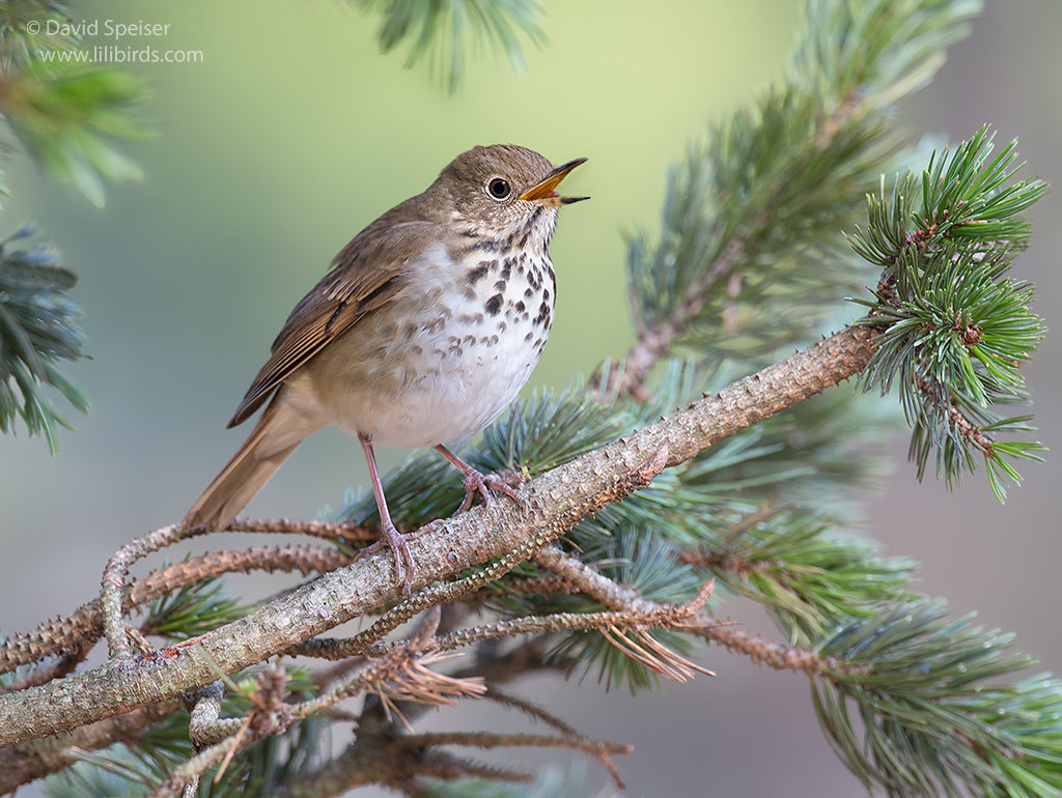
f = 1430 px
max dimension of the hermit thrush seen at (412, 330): 6 inches
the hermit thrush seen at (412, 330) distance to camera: 16 inches
